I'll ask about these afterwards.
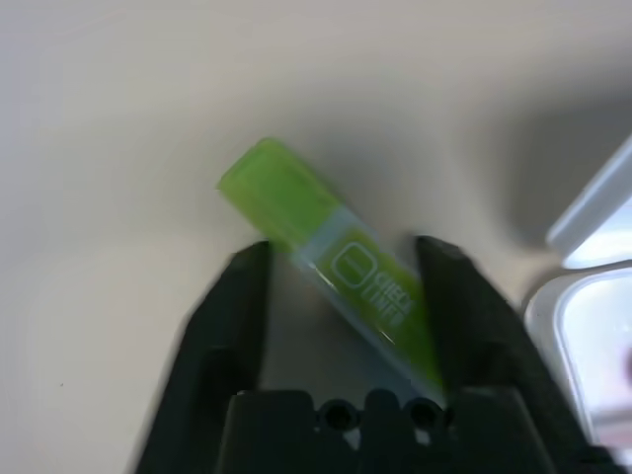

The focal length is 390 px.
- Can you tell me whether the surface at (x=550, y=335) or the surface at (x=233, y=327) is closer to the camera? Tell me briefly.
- It looks like the surface at (x=233, y=327) is nearer.
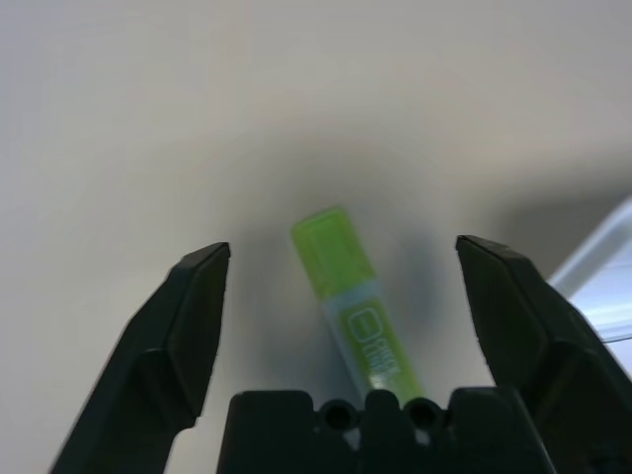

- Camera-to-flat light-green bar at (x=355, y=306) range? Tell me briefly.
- 15.4 centimetres, roughly.
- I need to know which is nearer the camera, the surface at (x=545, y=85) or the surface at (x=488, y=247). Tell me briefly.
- the surface at (x=488, y=247)
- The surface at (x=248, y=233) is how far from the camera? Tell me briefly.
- Close to 17.1 centimetres.
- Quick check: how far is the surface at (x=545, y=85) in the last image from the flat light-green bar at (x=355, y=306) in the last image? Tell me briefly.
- 13.6 centimetres
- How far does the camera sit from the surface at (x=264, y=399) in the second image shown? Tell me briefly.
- I'd say 6.6 centimetres.
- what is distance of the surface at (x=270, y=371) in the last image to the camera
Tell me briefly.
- 15.8 centimetres or so.
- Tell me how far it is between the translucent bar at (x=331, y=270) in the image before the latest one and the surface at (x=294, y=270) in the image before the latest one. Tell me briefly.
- Around 1.5 centimetres, point to point.
